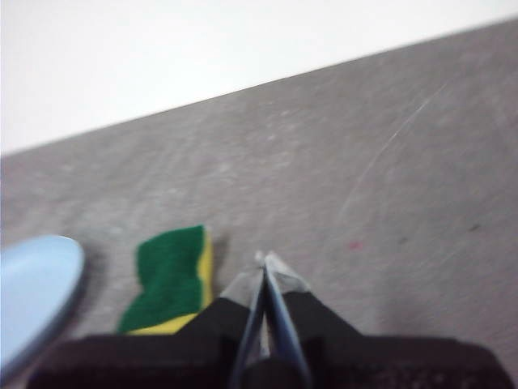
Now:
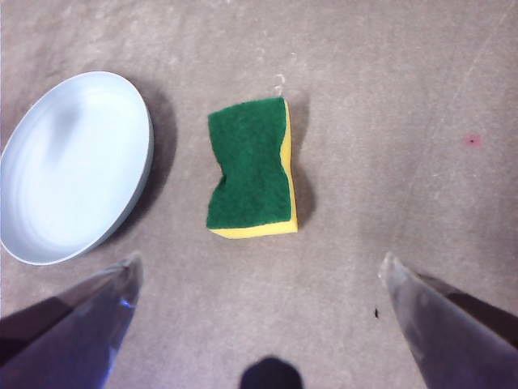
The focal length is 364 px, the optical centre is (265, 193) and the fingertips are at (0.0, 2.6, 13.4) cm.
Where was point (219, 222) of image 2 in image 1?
[131, 323]
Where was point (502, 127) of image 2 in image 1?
[373, 235]
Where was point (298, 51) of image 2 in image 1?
[221, 211]
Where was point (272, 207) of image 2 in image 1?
[184, 301]
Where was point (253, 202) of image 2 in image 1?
[166, 300]
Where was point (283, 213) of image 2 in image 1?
[194, 303]
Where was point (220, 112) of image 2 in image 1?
[149, 242]
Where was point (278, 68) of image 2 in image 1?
[205, 223]
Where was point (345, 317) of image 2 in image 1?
out of view
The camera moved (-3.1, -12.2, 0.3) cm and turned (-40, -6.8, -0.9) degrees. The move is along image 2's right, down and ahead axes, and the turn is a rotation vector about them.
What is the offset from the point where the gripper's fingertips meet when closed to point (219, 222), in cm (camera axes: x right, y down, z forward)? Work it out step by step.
Same point in image 1: (131, 323)
Lens distortion: small
Corrected for the turn = (131, 323) rotated by (40, 6.8, 0.9) degrees = (179, 56)
Parallax in y = 56 - 222 = -166 px
Pixels from centre = 56 - 193 = -137 px
Depth = (focal length * move down - pixels from centre * move ahead) / parallax = (364 * (-12.2) - (-137) * 0.3) / (-166) = (-4440.8 - (-41.1)) / (-166) = -4399.7 / (-166) = 26.5 cm
Right of the camera = (x - centre x) * depth / focal length = (219 - 265) * 26.5 / 364 = -3.3 cm
Down from the camera = (y - centre y) * depth / focal length = (222 - 193) * 26.5 / 364 = 2.1 cm
Offset = (right, down, depth) - fingertips = (-3.3, 2.1, 26.5) - (0.0, 2.6, 13.4) = (-3.3, -0.5, 13.1) cm
If I closed now, would that point be between the fingertips? no
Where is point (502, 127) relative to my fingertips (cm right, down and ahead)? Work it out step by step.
Same point in image 1: (373, 235)
Lens distortion: small
Corrected for the turn = (373, 235) rotated by (40, 6.8, 0.9) degrees = (452, -50)
Parallax in y = -50 - 127 = -177 px
Pixels from centre = -50 - 193 = -243 px
Depth = (focal length * move down - pixels from centre * move ahead) / parallax = (364 * (-12.2) - (-243) * 0.3) / (-177) = (-4440.8 - (-72.9)) / (-177) = -4367.9 / (-177) = 24.7 cm
Right of the camera = (x - centre x) * depth / focal length = (502 - 265) * 24.7 / 364 = 16.1 cm
Down from the camera = (y - centre y) * depth / focal length = (127 - 193) * 24.7 / 364 = -4.5 cm
Offset = (right, down, depth) - fingertips = (16.1, -4.5, 24.7) - (0.0, 2.6, 13.4) = (16.1, -7.1, 11.3) cm
If I closed now, would that point be between the fingertips? no
